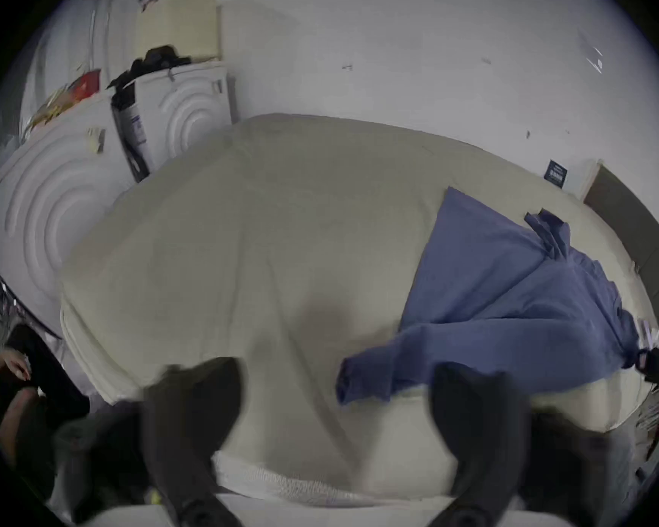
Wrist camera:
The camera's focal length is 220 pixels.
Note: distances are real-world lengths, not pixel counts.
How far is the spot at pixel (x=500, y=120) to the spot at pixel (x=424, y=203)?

roughly 97.6cm

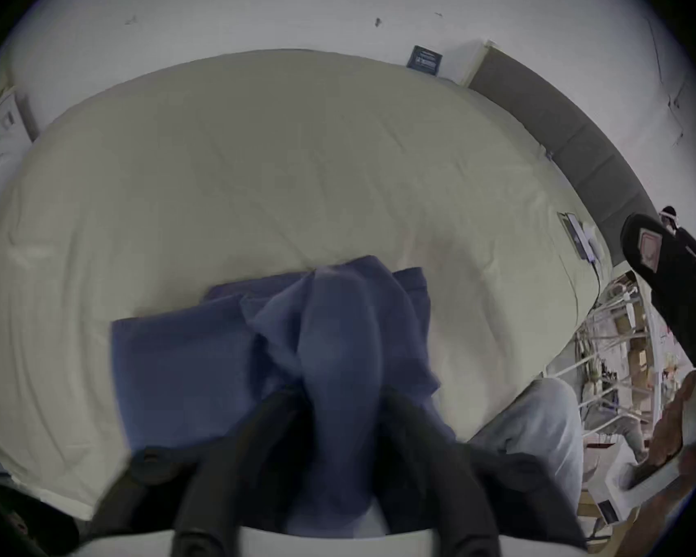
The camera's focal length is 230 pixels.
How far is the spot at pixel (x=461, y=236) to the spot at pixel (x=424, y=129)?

roughly 25.9cm

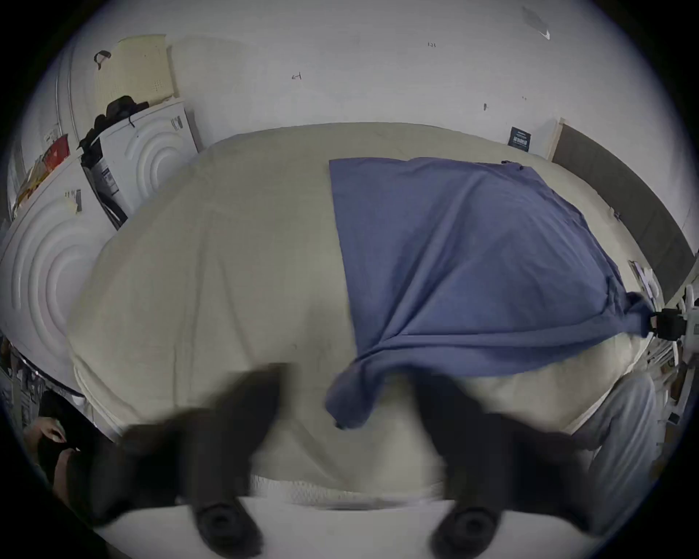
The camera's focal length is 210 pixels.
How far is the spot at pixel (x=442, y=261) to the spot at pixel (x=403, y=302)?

roughly 6.8cm

